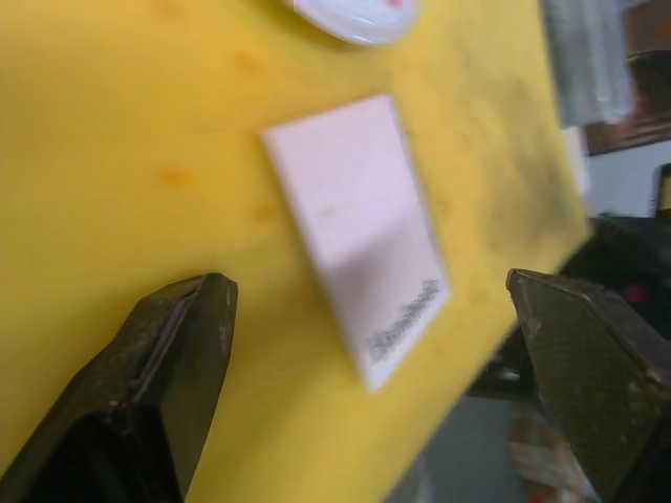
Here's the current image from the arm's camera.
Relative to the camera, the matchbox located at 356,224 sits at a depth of 0.121 m.
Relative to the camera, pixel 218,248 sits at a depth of 0.091 m.
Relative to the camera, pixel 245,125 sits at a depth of 0.099 m.
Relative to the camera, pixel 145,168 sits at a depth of 0.081 m.
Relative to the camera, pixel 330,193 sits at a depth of 0.114 m.
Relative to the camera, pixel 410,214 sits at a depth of 0.146 m.
